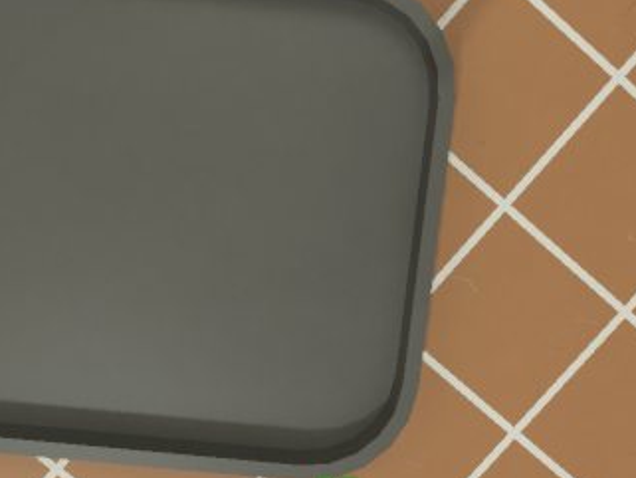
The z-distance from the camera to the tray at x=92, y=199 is 20.1 cm.
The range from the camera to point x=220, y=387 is 21.4 cm.
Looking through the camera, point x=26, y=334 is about 20.5 cm away.
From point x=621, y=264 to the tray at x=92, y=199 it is 17.8 cm.
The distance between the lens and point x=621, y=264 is 22.5 cm.
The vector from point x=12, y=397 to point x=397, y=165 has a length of 14.9 cm.
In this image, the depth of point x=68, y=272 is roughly 20.3 cm.
